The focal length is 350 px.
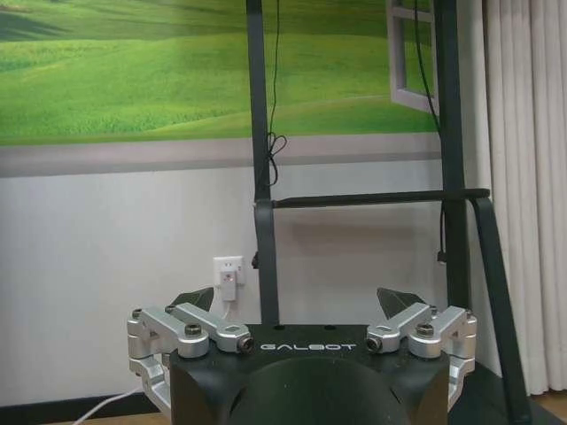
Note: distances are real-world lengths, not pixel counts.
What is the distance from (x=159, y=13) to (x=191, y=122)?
31.9 cm

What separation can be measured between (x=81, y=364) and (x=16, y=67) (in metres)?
0.84

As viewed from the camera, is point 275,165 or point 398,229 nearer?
point 275,165

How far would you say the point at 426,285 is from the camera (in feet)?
3.54

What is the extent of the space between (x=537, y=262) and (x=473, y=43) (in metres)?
0.64

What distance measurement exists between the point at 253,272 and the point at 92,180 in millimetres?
522

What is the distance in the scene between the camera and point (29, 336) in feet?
3.14

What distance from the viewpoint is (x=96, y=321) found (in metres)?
0.97

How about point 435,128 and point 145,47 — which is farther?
point 435,128

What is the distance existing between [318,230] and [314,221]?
29 mm

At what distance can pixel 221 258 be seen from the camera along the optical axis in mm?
1004

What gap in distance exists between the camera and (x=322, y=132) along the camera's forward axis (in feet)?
3.39

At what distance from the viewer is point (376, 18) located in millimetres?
1041

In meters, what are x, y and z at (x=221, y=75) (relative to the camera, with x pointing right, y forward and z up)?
(-0.164, 0.994, 0.403)

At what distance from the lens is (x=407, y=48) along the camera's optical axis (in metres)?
1.05

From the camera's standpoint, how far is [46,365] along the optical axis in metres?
0.96

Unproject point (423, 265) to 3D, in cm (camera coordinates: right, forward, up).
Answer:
(45.1, 107.7, -15.5)

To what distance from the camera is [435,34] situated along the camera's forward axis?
94.4 centimetres

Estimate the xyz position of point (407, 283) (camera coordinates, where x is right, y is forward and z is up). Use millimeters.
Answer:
(399, 1072, -212)

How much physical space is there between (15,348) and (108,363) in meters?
0.25

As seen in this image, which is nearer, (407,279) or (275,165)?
(275,165)
